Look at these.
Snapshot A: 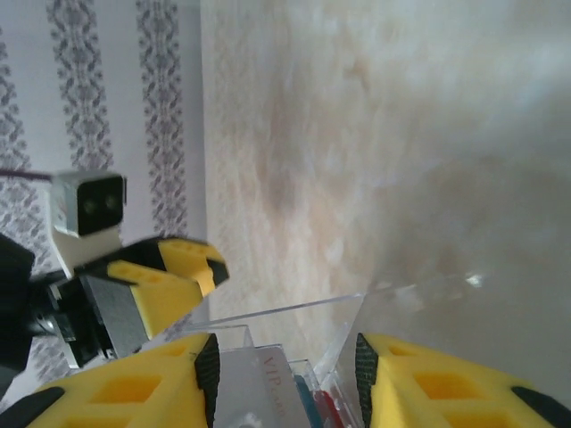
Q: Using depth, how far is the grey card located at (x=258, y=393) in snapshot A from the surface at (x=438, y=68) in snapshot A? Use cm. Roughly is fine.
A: 16 centimeters.
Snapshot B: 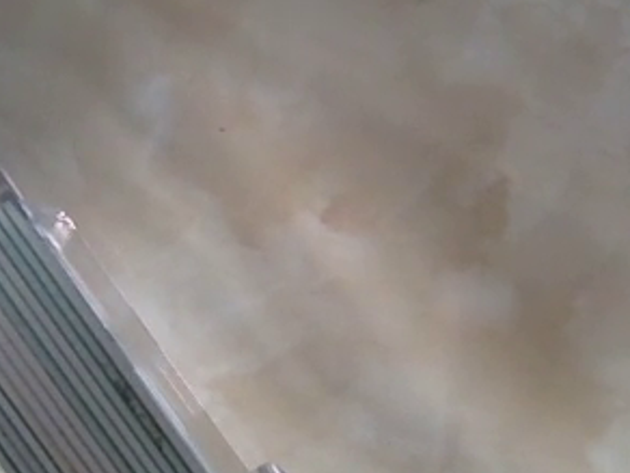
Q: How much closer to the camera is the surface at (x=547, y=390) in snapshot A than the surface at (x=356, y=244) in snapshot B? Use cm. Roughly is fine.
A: 8 centimeters.
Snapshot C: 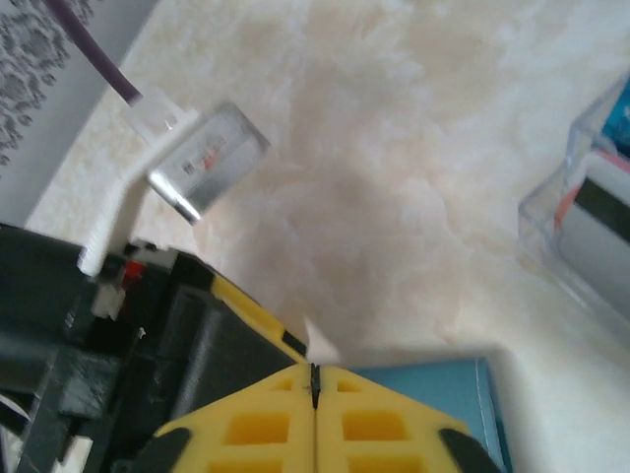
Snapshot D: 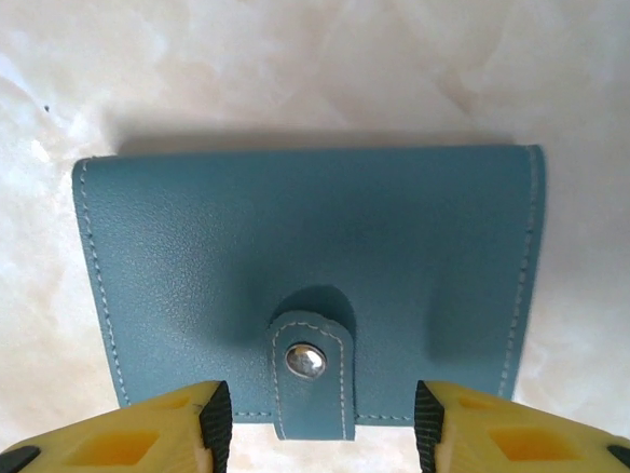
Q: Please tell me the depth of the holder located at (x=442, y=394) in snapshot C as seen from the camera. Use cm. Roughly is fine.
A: 14 centimeters.
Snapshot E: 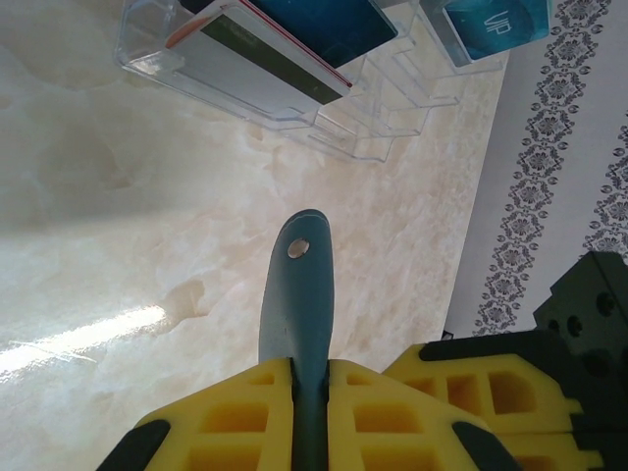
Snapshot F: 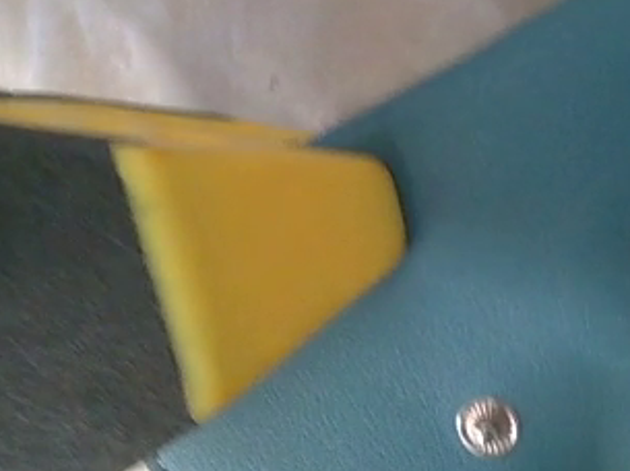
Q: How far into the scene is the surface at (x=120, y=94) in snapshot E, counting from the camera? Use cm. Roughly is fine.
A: 16 centimeters.
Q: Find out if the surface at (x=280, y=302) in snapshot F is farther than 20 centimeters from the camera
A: No.
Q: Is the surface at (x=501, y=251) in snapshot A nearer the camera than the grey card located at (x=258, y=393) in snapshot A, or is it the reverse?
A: The surface at (x=501, y=251) in snapshot A.
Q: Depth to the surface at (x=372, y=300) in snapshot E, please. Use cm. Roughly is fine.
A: 43 centimeters.
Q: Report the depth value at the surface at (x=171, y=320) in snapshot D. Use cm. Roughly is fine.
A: 10 centimeters.
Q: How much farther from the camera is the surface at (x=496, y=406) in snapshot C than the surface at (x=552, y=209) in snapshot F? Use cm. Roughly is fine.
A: 3 centimeters.
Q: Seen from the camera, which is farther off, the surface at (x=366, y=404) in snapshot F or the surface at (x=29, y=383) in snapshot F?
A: The surface at (x=366, y=404) in snapshot F.
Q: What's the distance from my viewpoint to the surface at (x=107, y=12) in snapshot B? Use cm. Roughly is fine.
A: 18 centimeters.
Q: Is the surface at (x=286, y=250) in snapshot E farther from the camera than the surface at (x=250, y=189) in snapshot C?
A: No.
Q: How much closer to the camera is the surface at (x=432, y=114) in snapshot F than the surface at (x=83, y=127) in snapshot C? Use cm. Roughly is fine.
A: 39 centimeters.
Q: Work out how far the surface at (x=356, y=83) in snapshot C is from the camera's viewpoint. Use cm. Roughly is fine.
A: 24 centimeters.
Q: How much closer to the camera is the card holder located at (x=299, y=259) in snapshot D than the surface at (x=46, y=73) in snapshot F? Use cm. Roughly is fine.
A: 18 centimeters.
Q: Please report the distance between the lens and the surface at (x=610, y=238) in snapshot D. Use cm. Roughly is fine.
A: 11 centimeters.
